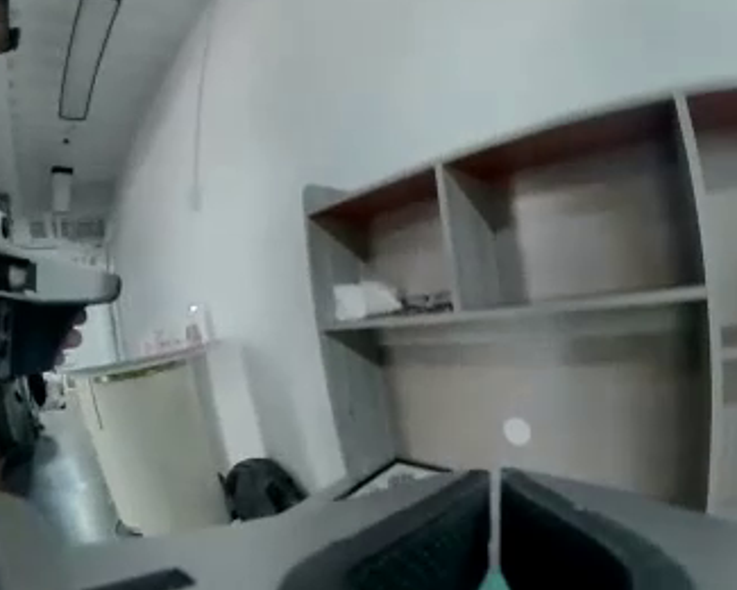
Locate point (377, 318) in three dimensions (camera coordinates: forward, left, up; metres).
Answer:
(0.564, -0.014, -0.038)

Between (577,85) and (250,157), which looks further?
(250,157)

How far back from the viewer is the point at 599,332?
0.404m

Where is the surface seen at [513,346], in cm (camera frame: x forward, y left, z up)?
(50.7, -22.7, -8.3)

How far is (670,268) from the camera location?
32.9 cm

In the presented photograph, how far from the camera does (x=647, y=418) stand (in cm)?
35.7

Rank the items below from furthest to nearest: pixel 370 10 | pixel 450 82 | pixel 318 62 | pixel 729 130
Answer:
pixel 318 62, pixel 370 10, pixel 450 82, pixel 729 130

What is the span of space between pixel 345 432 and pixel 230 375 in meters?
0.837

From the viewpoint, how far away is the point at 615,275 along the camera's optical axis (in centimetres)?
38.5

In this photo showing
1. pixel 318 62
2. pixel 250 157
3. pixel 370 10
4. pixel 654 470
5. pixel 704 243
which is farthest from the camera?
pixel 250 157

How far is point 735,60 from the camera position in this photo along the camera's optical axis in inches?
8.81

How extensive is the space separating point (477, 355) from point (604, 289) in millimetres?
244

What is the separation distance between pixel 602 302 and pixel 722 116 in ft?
0.948

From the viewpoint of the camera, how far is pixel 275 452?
1.157 metres

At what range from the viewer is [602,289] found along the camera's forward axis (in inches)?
15.75

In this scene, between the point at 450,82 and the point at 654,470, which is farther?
the point at 450,82

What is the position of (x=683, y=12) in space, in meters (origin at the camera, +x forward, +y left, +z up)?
(0.262, -0.394, 0.424)

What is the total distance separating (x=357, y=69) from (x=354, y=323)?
576 millimetres

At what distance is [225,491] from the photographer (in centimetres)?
101.8

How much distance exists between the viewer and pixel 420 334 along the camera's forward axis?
0.646 metres

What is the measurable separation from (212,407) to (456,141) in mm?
1468

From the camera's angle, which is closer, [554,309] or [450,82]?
[554,309]

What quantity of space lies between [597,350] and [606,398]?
76 mm
